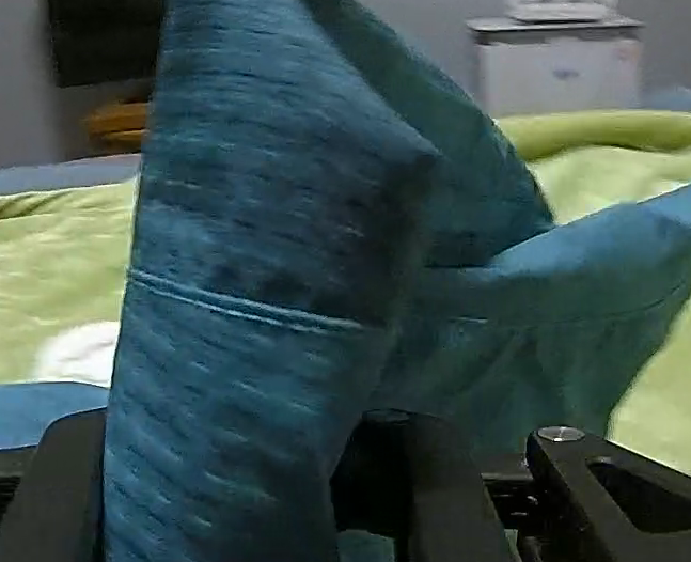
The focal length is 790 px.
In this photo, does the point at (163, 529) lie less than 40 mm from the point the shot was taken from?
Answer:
No
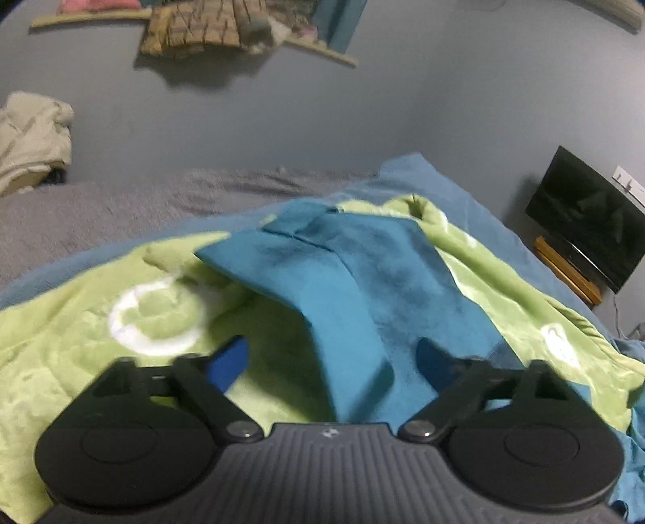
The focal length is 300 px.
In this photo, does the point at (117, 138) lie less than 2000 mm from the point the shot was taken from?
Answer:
Yes
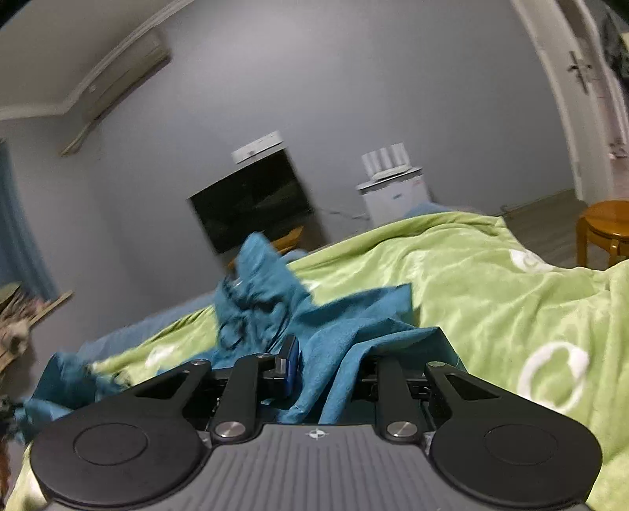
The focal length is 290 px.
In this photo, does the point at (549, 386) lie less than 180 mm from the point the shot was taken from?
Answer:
No
